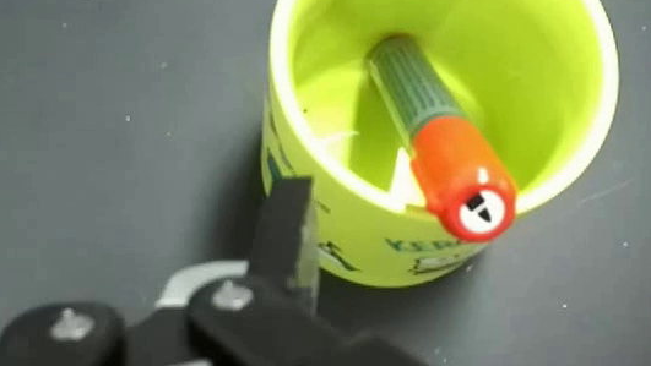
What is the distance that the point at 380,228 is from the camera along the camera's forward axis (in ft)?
0.693

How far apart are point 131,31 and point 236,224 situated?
76mm

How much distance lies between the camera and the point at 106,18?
1.015ft

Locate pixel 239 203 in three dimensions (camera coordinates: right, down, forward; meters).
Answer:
(-0.028, 0.006, 0.297)

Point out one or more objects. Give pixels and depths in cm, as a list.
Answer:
- pen [453,158]: 18.9 cm
- yellow-green mug [531,16]: 24.0 cm

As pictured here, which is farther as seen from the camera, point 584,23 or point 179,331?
point 584,23

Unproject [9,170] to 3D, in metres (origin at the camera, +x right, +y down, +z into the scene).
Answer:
(-0.099, -0.004, 0.293)

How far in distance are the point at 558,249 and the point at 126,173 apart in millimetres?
145

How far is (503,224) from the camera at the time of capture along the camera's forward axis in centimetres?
18.1

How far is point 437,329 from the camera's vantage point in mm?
293

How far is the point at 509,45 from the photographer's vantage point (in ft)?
0.837

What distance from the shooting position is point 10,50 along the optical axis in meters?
0.303

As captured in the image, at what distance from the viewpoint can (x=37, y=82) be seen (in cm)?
30.1

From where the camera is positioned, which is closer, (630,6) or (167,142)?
(167,142)

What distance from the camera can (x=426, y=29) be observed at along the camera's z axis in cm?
27.5

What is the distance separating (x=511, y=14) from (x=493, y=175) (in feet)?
0.271

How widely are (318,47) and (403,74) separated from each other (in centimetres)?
3.5
